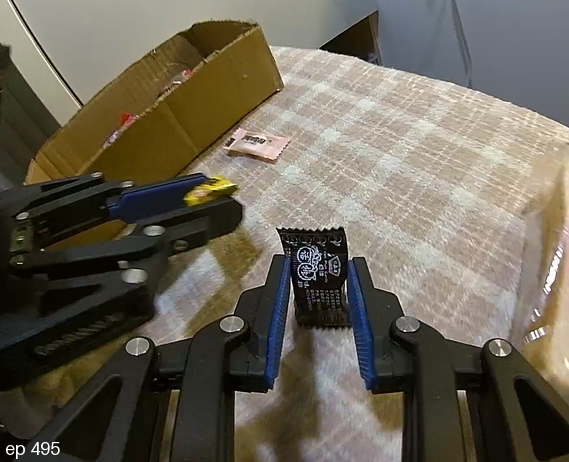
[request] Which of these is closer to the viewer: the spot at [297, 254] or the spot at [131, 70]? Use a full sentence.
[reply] Looking at the spot at [297, 254] and the spot at [131, 70], what sits nearer the lens is the spot at [297, 254].
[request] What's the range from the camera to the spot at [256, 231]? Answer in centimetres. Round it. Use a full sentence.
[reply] Looking through the camera, the spot at [256, 231] is about 18 cm away.
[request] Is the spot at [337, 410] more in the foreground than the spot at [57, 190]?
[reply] Yes
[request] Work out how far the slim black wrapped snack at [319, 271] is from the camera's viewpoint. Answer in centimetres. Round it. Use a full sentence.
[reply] The camera is separated from the slim black wrapped snack at [319, 271] by 13 cm.
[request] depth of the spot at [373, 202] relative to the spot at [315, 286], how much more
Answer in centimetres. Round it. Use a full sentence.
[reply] The spot at [373, 202] is more remote from the camera than the spot at [315, 286] by 4 cm.
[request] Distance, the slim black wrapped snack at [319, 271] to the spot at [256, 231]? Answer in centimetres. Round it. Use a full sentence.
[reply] The estimated distance from the spot at [256, 231] to the slim black wrapped snack at [319, 271] is 7 cm.
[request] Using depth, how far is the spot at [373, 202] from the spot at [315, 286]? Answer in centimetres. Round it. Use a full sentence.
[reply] As the crow flies, the spot at [373, 202] to the spot at [315, 286] is 6 cm.
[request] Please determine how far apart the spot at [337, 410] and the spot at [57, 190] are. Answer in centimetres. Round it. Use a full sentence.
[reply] Going straight from the spot at [337, 410] to the spot at [57, 190] covers 18 cm.
